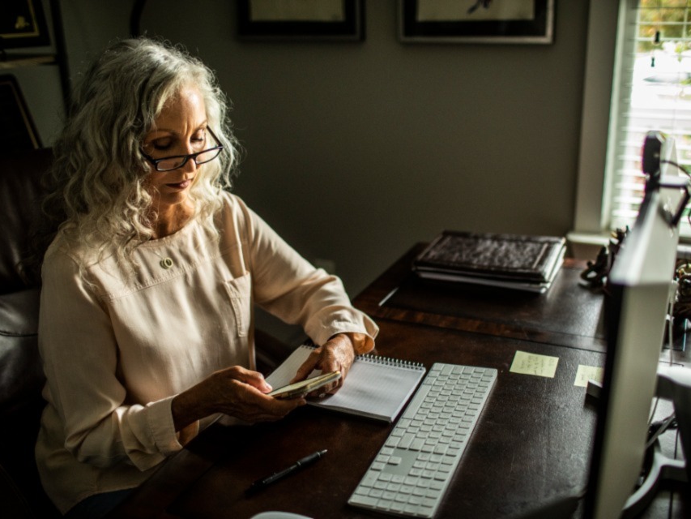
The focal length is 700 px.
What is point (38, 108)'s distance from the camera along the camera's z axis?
247 centimetres

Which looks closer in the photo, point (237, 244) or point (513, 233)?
point (237, 244)

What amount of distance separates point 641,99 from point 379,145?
87cm

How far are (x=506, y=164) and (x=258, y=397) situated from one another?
1383mm

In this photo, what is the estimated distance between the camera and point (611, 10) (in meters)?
1.96

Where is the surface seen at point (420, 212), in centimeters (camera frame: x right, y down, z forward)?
(27, -16, 246)

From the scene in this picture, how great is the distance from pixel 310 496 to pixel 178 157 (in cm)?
71

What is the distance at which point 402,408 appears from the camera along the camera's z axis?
4.12 feet

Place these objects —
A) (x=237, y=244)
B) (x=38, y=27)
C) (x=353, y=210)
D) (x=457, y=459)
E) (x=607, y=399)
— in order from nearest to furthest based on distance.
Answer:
1. (x=607, y=399)
2. (x=457, y=459)
3. (x=237, y=244)
4. (x=38, y=27)
5. (x=353, y=210)

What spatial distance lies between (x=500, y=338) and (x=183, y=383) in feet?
2.22

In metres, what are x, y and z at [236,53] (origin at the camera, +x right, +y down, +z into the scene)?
(-0.41, -0.77, 2.60)

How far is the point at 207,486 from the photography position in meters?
1.08

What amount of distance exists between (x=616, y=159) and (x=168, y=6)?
5.68ft

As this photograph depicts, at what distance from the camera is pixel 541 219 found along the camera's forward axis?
7.45ft

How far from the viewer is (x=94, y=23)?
2671 millimetres

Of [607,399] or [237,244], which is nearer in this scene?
[607,399]

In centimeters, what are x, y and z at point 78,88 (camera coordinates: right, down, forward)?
(-53, -34, 139)

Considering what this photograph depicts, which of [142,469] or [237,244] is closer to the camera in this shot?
[142,469]

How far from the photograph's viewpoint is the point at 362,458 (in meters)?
1.12

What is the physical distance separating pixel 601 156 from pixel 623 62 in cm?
28

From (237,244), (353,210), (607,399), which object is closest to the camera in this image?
(607,399)

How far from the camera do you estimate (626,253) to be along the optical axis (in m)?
0.67

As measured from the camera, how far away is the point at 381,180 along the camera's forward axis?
8.18 ft
